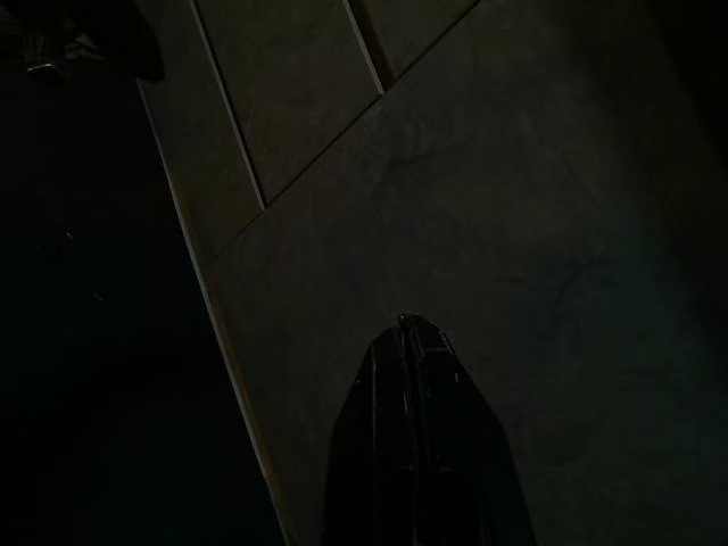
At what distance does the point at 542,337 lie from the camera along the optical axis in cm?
36.3

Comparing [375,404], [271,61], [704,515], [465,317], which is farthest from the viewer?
[271,61]

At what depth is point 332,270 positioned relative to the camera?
530 mm

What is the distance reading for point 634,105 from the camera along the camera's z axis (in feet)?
0.984

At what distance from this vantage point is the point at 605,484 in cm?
33.9

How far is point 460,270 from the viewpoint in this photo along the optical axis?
0.410m

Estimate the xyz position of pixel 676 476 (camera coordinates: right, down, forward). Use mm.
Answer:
(208, 142, 305)

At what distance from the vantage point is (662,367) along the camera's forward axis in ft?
0.994

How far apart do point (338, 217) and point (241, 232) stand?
22.0 centimetres

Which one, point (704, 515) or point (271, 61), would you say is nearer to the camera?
point (704, 515)

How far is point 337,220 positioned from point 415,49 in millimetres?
192

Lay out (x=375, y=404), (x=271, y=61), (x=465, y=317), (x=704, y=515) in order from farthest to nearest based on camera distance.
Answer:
(x=271, y=61), (x=465, y=317), (x=704, y=515), (x=375, y=404)

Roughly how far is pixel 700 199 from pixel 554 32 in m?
0.153

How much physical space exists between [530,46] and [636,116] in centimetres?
9.6

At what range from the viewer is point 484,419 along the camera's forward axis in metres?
0.078

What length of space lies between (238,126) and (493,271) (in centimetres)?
42.8

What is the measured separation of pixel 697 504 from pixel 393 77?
1.342 ft

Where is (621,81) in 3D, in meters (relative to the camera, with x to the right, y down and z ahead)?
(0.170, -0.121, 0.304)

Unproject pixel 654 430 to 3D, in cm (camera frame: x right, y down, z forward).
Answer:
(19.7, 11.3, 31.1)

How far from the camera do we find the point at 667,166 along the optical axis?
0.291 metres

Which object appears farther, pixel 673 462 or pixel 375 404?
pixel 673 462

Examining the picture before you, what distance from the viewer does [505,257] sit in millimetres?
378
